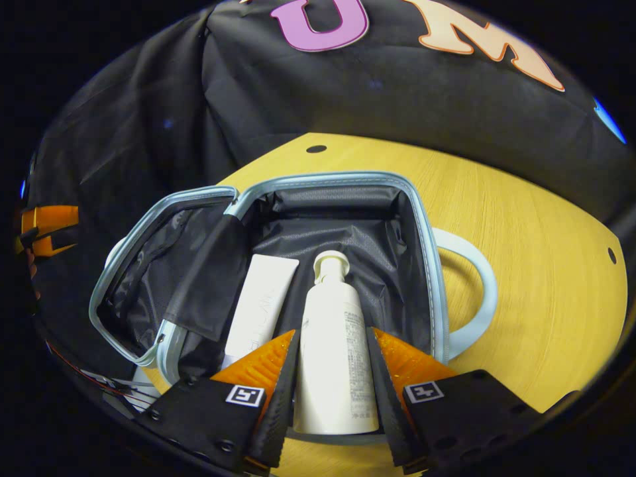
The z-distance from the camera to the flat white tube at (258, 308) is 0.23 m.
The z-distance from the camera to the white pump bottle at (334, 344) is 0.11 m.
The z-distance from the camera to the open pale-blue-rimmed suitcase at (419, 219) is 0.20 m.
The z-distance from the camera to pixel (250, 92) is 0.55 m.
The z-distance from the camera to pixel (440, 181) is 0.37 m.
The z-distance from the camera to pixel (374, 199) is 0.27 m.
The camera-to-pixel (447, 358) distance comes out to 0.11 m.
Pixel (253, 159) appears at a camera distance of 0.81 m.
